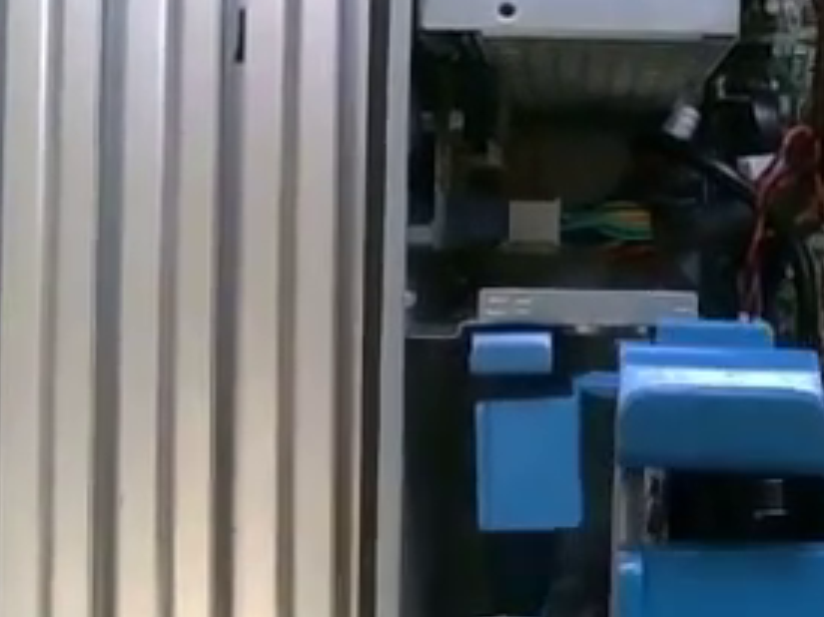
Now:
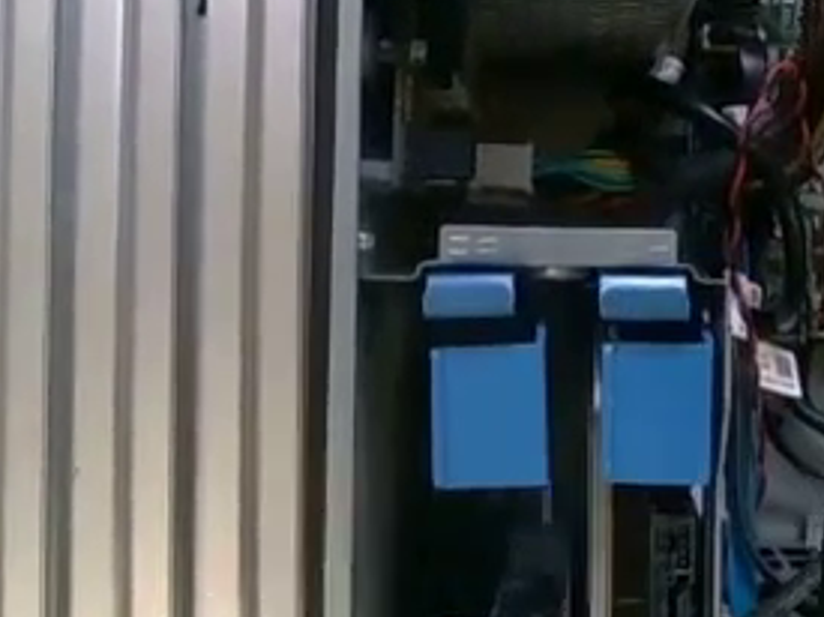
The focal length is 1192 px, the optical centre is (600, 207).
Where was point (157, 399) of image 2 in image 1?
[198, 430]
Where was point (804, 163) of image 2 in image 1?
[816, 213]
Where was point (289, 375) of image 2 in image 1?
[323, 408]
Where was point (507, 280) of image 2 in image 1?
[545, 338]
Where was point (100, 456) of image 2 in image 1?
[144, 484]
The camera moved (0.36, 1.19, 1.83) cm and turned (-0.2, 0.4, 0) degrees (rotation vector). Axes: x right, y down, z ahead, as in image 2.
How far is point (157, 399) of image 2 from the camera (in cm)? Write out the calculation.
Same point in image 1: (198, 430)
Lens distortion: small
Corrected for the turn = (198, 430) rotated by (0.2, -0.4, 0) degrees = (189, 426)
Shift in x = 189 - 157 = 32 px
Pixels from centre = 189 - 600 = -411 px
Depth = (focal length * move right - pixels from centre * move ahead) / shift = (1192 * 0.36 - (-411) * 1.83) / 32 = (429.12 - (-752.13)) / 32 = 1181.25 / 32 = 36.9 cm
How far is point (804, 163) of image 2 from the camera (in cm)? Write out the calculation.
Same point in image 1: (816, 213)
Lens distortion: small
Corrected for the turn = (816, 213) rotated by (0.2, -0.4, 0) degrees = (807, 209)
Shift in y = 209 - 163 = 46 px
Pixels from centre = 209 - 207 = 2 px
Depth = (focal length * move down - pixels from centre * move ahead) / shift = (1192 * 1.19 - 2 * 1.83) / 46 = (1418.48 - 3.66) / 46 = 1414.82 / 46 = 30.8 cm
